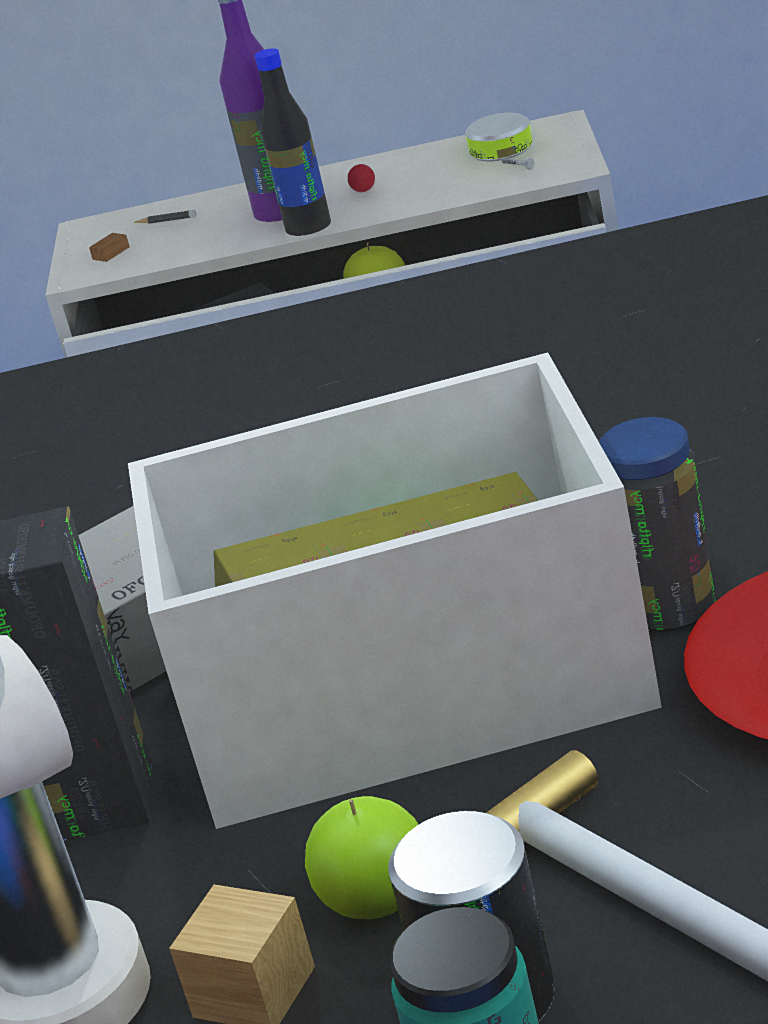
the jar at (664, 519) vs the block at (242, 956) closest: The block.
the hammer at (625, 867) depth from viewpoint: 1.2 meters.
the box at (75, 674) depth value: 1.3 meters.
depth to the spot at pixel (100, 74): 3.6 meters.
